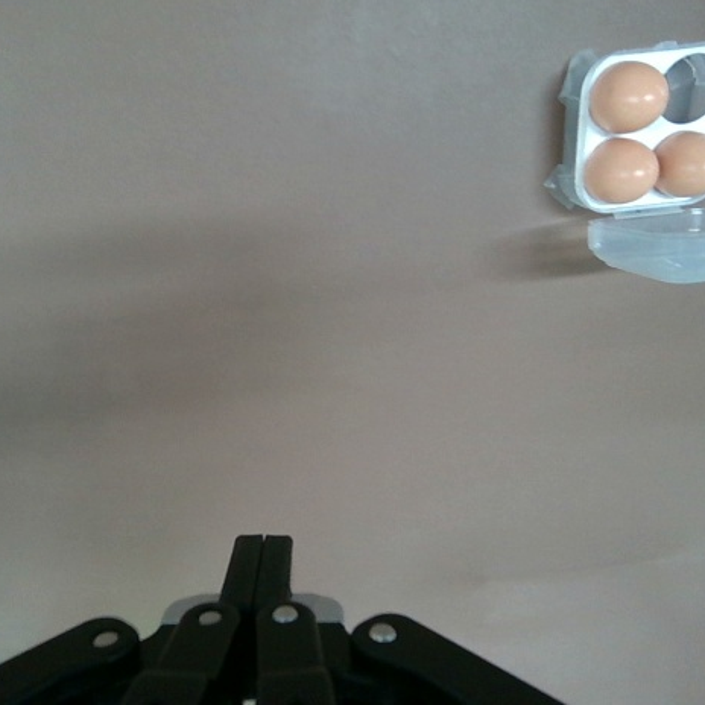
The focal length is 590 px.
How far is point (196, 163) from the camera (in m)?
0.400
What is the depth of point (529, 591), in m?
0.566
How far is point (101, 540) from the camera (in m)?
0.509
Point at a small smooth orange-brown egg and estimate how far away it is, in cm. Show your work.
Position in the image: (628, 96)
Opposite edges: (629, 63), (629, 131)
Apparent size = 131 - 63 = 68 px
True size ~ 4.0 cm
Depth = focal length * true size / apparent size = 590 * 4.0 / 68 = 34.7 cm
